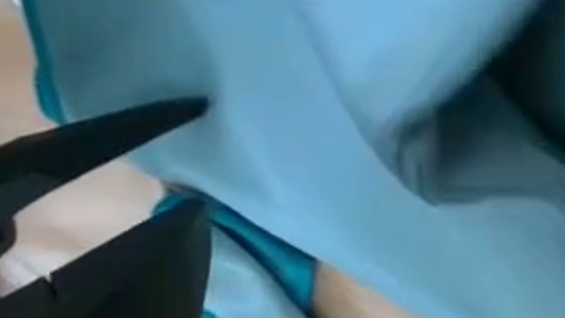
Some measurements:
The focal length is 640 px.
- what depth is pixel column 62, row 309 at
[A] 1.8 centimetres
[B] 13.8 centimetres
[C] 3.6 centimetres
[D] 7.0 centimetres
- D
- What distance is pixel column 60, row 26 from the camera at?
[A] 81.1 centimetres
[B] 18.8 centimetres
[C] 168.6 centimetres
[D] 39.0 centimetres
- B
- Does the camera see pixel column 360, row 247 at a greater distance than pixel column 445, row 159?
[A] Yes
[B] No
- A
- So how far away from us is pixel column 311, row 172 in this picture?
[A] 26.3 centimetres
[B] 15.2 centimetres
- B
